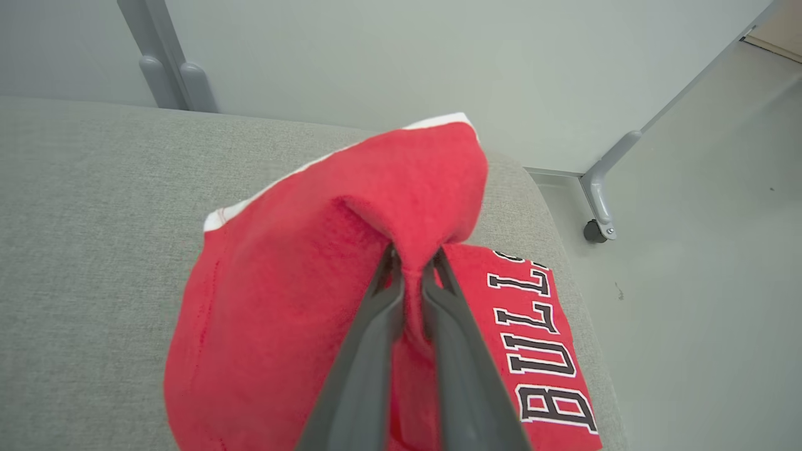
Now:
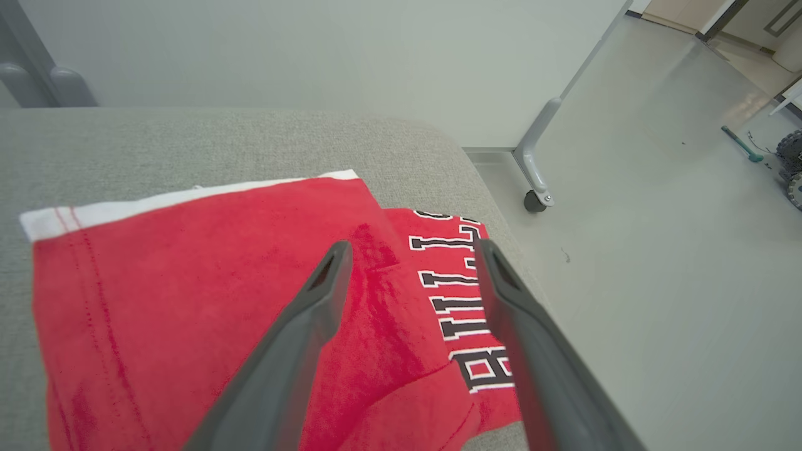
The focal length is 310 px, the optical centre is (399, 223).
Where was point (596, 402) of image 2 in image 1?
on the gripper
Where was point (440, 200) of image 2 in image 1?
[513, 238]
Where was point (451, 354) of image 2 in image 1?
[518, 387]
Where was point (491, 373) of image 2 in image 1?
[545, 408]
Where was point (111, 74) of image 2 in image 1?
[226, 70]
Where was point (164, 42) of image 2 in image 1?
[275, 48]
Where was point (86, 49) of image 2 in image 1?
[209, 48]
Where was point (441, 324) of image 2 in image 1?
[509, 359]
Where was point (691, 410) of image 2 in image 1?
out of view
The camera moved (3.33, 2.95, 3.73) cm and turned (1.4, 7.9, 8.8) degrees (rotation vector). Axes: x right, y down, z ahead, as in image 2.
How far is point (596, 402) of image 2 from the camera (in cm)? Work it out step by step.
In image 1: it moves with the camera, so can't triangulate
Estimated depth ~ 5.5 cm
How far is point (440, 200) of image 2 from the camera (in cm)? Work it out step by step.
In image 1: (513, 238)
Lens distortion: small
With the camera's turn undone = (513, 238) rotated by (-1.4, -7.9, -8.8) degrees = (468, 231)
Disparity in y = 231 - 200 = 31 px
Pixels from centre = 231 - 223 = 8 px
Depth = (focal length * move down - pixels from centre * move ahead) / disparity = (310 * 2.95 - 8 * 3.73) / 31 = (914.5 - 29.84) / 31 = 884.66 / 31 = 28.5 cm
